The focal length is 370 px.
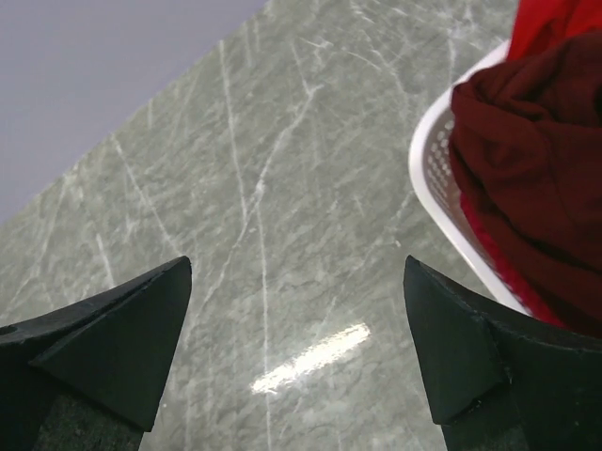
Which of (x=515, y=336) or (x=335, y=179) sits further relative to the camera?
(x=335, y=179)

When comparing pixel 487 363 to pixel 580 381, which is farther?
pixel 487 363

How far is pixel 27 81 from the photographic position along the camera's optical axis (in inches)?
19.93

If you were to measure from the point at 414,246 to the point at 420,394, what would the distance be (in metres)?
0.14

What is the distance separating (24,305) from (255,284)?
1.428 feet

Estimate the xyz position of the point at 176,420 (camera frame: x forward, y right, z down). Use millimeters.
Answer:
(421, -152, 226)

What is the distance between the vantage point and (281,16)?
1.739ft

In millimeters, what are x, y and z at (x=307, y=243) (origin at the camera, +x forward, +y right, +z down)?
(414, -2, 23)

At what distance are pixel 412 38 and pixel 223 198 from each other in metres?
0.30

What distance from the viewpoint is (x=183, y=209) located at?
1.656ft

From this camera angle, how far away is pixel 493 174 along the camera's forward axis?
10.16 inches

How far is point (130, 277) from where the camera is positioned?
0.51m

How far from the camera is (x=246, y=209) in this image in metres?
0.46

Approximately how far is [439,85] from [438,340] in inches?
14.19

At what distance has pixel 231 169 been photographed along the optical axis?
1.602 ft

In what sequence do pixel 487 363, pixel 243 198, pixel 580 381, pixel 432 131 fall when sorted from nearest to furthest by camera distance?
pixel 580 381 < pixel 487 363 < pixel 432 131 < pixel 243 198

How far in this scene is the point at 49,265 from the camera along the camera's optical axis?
59.4 cm

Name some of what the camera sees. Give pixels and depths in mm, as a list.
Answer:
- dark maroon shirt (536, 169): 241 mm
